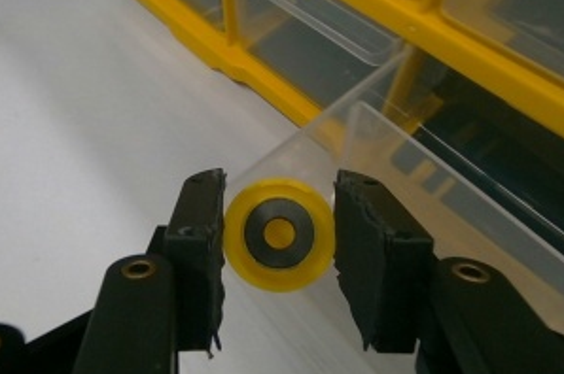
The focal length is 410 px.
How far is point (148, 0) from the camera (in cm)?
32.0
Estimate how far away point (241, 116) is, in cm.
28.3
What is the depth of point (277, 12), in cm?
23.0
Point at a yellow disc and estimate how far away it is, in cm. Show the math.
Location: (284, 191)
Opposite edges: (279, 178), (279, 291)
Apparent size = 291 − 178 = 113 px
True size ≈ 2.5 cm
Depth = focal length × true size / apparent size = 410 × 2.5 / 113 = 9.1 cm
